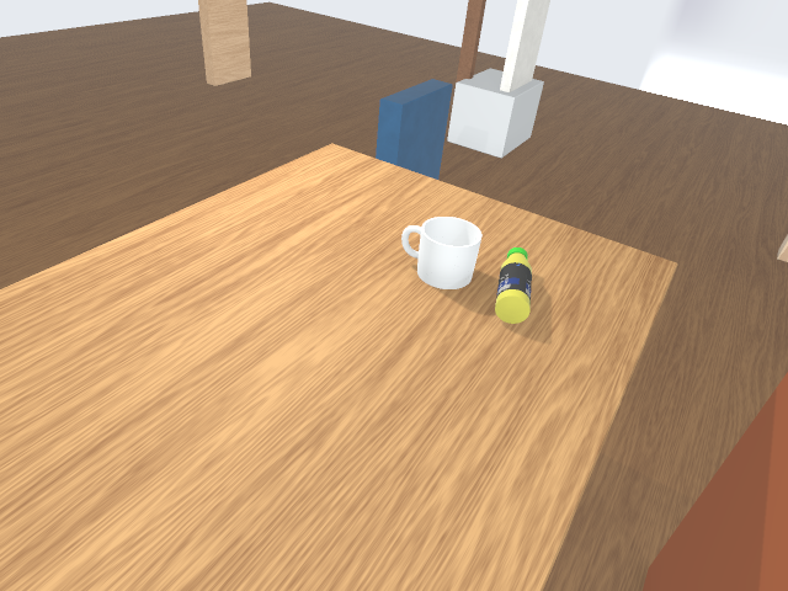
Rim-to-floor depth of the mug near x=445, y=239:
2.4 inches
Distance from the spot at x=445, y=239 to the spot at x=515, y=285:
5.7 inches
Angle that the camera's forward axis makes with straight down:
54°
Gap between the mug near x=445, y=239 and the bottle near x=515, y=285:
1.4 inches
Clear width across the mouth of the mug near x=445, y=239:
3.1 inches
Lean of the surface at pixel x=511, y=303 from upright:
1°
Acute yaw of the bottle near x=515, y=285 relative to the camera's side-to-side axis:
77°
